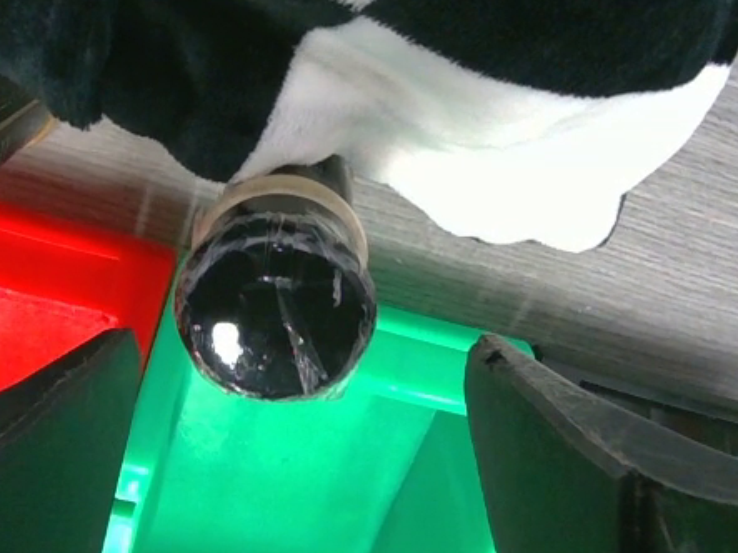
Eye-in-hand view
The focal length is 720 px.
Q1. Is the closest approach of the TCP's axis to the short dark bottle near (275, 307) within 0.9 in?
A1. yes

